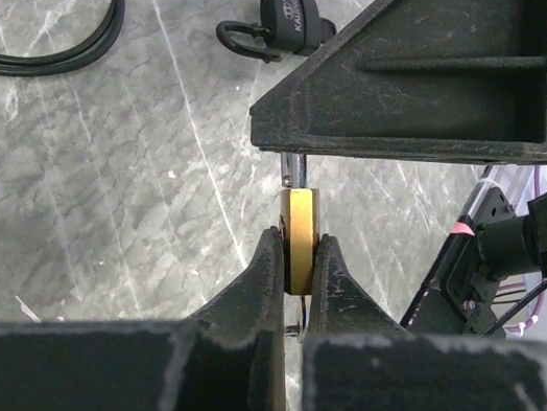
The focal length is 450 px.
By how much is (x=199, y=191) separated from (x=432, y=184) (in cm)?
28.2

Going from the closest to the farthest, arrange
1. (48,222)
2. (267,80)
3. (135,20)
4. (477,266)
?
(48,222)
(135,20)
(267,80)
(477,266)

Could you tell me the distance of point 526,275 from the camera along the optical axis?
1.669 ft

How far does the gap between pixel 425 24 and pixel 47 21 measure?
0.874ft

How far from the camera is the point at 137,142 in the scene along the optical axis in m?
0.311

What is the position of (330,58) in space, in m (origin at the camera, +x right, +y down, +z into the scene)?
(0.017, -0.043, 0.128)

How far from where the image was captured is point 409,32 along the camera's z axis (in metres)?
0.121

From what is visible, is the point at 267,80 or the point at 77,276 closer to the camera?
the point at 77,276

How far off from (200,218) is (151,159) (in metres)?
0.051

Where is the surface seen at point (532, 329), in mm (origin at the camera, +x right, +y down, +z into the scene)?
(321, 155, 527)

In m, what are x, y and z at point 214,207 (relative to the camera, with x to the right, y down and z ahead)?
(-0.041, 0.001, 0.331)

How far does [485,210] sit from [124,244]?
1.371ft

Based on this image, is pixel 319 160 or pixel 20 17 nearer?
pixel 20 17

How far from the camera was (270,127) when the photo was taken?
13.4 centimetres

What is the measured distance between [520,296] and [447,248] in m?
0.135

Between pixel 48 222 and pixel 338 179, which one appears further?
pixel 338 179

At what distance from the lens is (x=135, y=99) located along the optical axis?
319mm

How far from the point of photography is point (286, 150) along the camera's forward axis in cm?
13.4

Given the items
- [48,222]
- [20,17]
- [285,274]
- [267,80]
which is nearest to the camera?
[285,274]

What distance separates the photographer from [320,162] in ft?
1.316

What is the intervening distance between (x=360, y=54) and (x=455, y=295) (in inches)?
15.08

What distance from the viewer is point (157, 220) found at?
1.001 feet

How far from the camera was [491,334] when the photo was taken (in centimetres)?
44.6
